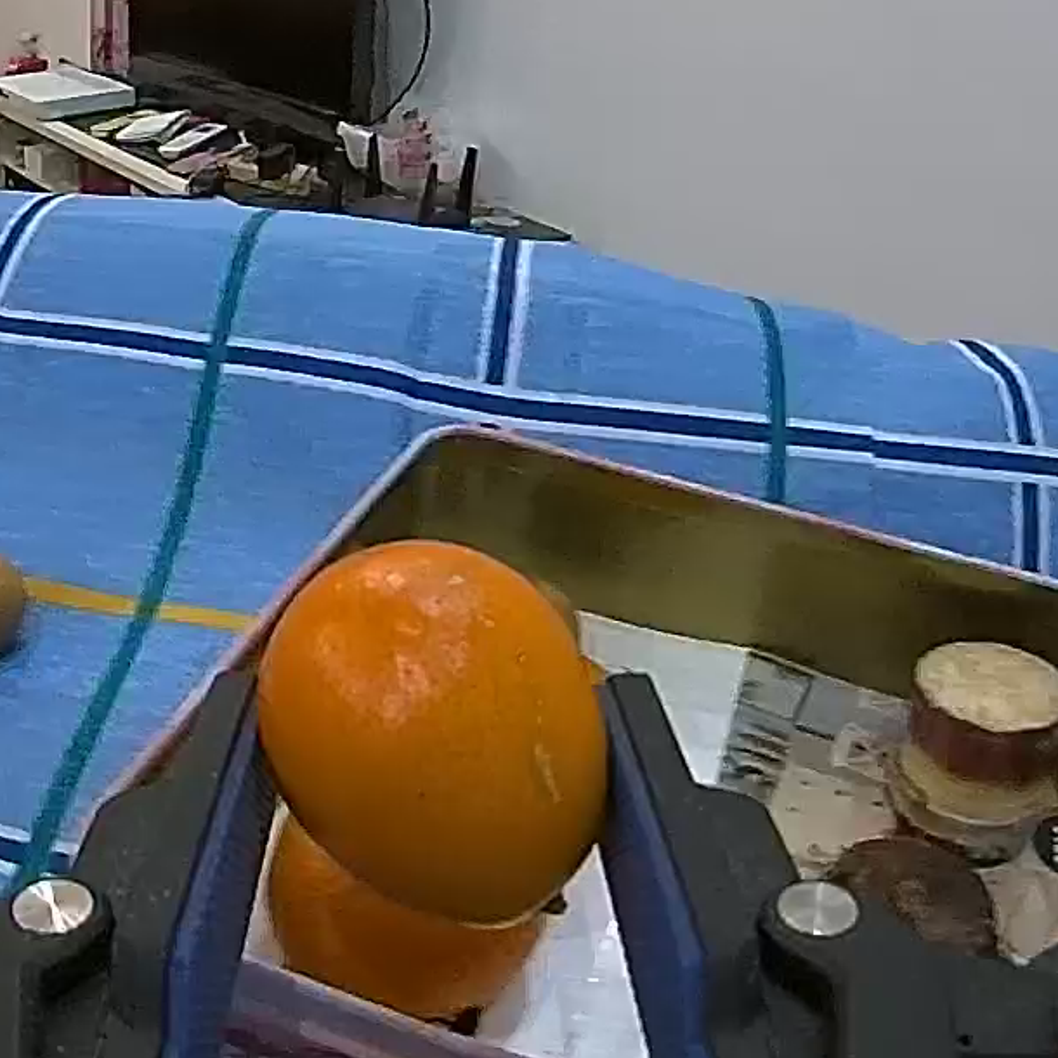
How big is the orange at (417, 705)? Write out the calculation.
True size ≈ 4.0 cm
Edge pixels: (301, 589), (576, 864)
Size in pixels = √((576 - 301)² + (864 - 589)²) = 389 px
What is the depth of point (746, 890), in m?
0.078
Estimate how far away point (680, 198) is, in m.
1.449
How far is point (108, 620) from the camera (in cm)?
25.2
